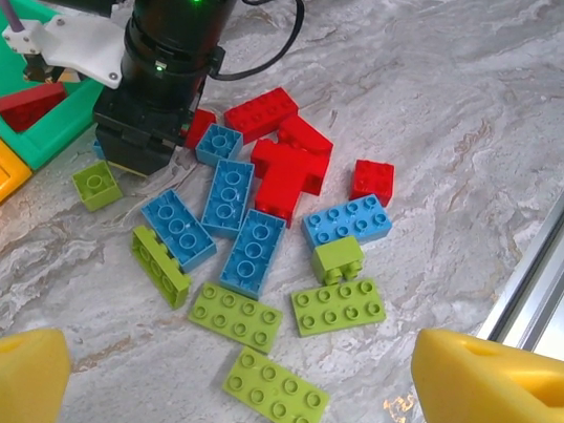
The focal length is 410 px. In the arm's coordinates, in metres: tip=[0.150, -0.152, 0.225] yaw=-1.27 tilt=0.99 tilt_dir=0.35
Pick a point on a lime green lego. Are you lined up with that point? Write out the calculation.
Lime green lego: pixel (257, 381)
Where the gripper would land, going straight down: (259, 410)
Error right in the picture: about -0.001 m
Error up in the picture: about 0.017 m
Picture right, in the arm's axes = (cos(yaw), sin(yaw)) = (cos(-1.27), sin(-1.27)) = (0.296, -0.955)
Picture up, in the arm's axes = (-sin(yaw), cos(yaw)) = (0.955, 0.296)
Move = error right * picture right + error up * picture up = -0.001 * (0.296, -0.955) + 0.017 * (0.955, 0.296) = (0.016, 0.006) m
Target = tip + move = (0.150, -0.152) + (0.016, 0.006) = (0.166, -0.146) m
Distance to move = sqrt(0.016^2 + 0.006^2) = 0.017 m
Lined up (within 0.02 m)? 0.017 < 0.02, so yes
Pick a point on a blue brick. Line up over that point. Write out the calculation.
Blue brick: pixel (243, 275)
Where the gripper would land, going straight down: (259, 410)
Error right in the picture: about -0.010 m
Error up in the picture: about 0.092 m
Picture right, in the arm's axes = (cos(yaw), sin(yaw)) = (cos(-1.27), sin(-1.27)) = (0.296, -0.955)
Picture up, in the arm's axes = (-sin(yaw), cos(yaw)) = (0.955, 0.296)
Move = error right * picture right + error up * picture up = -0.010 * (0.296, -0.955) + 0.092 * (0.955, 0.296) = (0.085, 0.037) m
Target = tip + move = (0.150, -0.152) + (0.085, 0.037) = (0.235, -0.115) m
Distance to move = sqrt(0.085^2 + 0.037^2) = 0.093 m
Lined up before the move (within 0.02 m)? 0.093 >= 0.02, so no
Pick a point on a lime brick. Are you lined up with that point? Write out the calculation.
Lime brick: pixel (341, 307)
Where the gripper would land, going straight down: (259, 410)
Error right in the picture: about 0.061 m
Error up in the picture: about 0.069 m
Picture right, in the arm's axes = (cos(yaw), sin(yaw)) = (cos(-1.27), sin(-1.27)) = (0.296, -0.955)
Picture up, in the arm's axes = (-sin(yaw), cos(yaw)) = (0.955, 0.296)
Move = error right * picture right + error up * picture up = 0.061 * (0.296, -0.955) + 0.069 * (0.955, 0.296) = (0.084, -0.038) m
Target = tip + move = (0.150, -0.152) + (0.084, -0.038) = (0.234, -0.190) m
Distance to move = sqrt(0.084^2 + (-0.038)^2) = 0.092 m
Lined up (within 0.02 m)? 0.092 >= 0.02, so no
